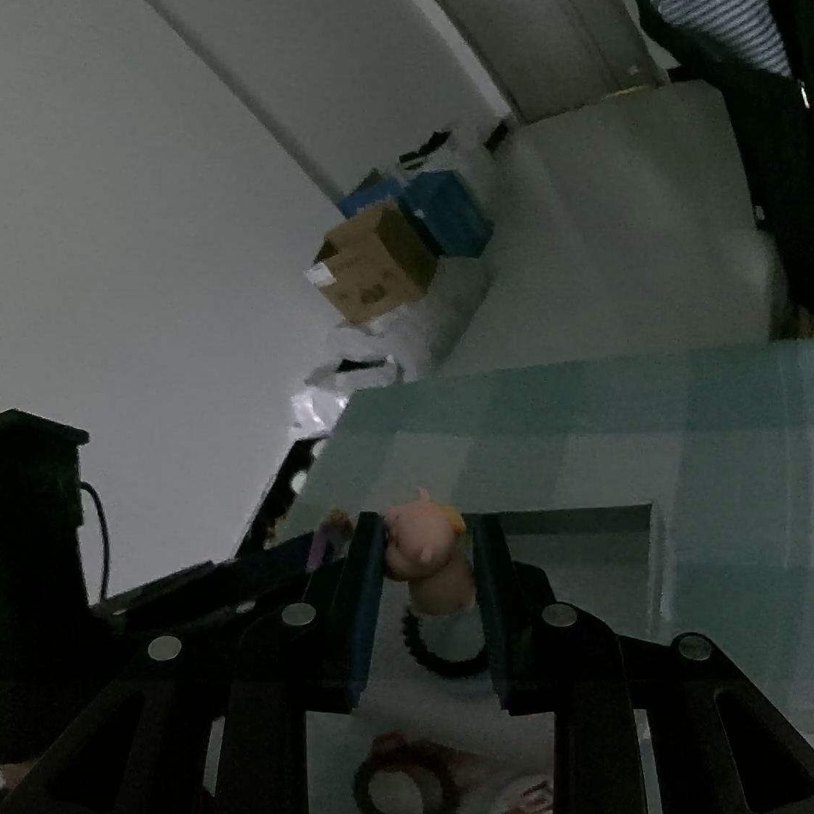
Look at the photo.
- object width the cardboard box located at (371, 264): 283 millimetres
